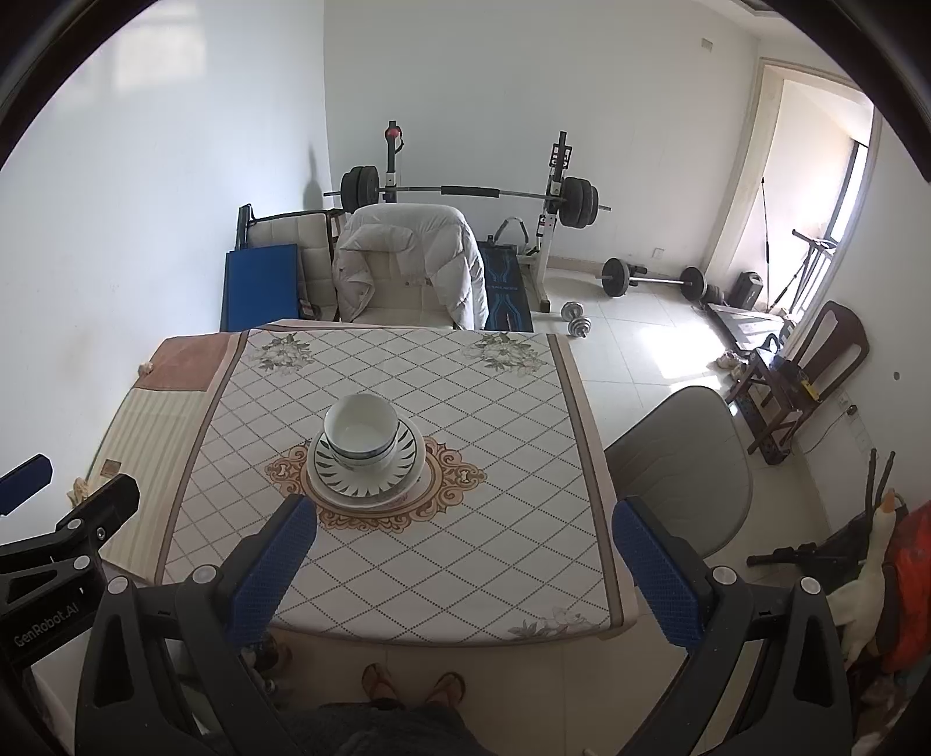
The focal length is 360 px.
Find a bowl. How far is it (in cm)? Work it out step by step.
Pixel: (360, 426)
Opposite edges: (323, 428), (398, 428)
Size in the image = 398 − 323 = 75 px
True size ≈ 11.6 cm
Depth = focal length × true size / size in the image = 360 × 11.6 / 75 = 55.7 cm
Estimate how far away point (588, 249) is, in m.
2.457
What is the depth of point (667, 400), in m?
0.740
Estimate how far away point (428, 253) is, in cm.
123.5
